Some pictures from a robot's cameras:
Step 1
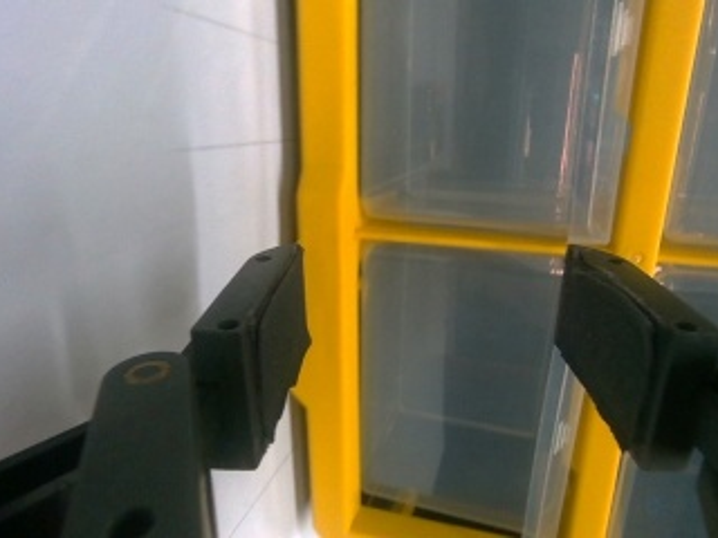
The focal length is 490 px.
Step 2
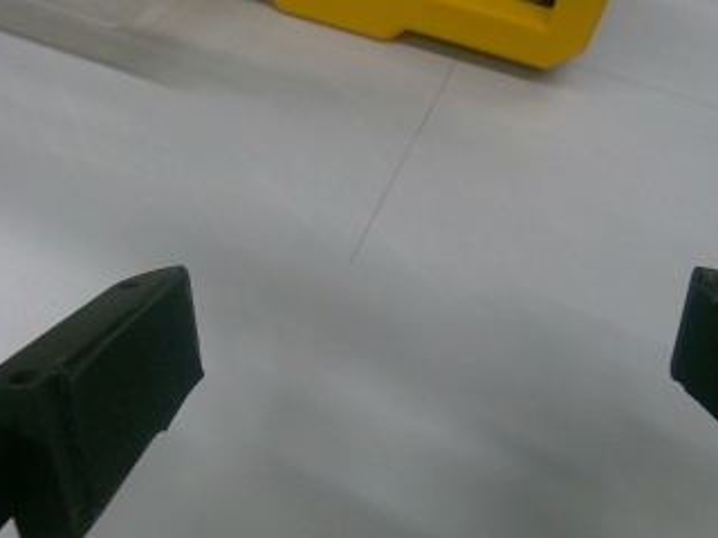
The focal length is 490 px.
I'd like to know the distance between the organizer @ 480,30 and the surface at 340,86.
Approx. 5.8 cm
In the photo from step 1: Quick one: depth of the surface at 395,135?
Approx. 15.6 cm
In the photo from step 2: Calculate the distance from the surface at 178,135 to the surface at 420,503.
Approx. 13.7 cm
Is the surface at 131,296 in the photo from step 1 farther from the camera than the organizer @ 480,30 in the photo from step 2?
No
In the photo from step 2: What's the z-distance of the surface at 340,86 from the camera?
Approx. 18.8 cm
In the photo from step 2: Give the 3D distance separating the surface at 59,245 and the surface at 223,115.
Approx. 6.9 cm
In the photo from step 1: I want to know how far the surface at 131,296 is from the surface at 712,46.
Approx. 16.4 cm
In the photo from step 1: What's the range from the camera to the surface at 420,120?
Approx. 15.2 cm
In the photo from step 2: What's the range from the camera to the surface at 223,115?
Approx. 17.6 cm
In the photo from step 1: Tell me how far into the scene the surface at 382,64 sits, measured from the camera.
Approx. 15.1 cm
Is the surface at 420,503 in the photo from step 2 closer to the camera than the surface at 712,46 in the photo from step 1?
Yes
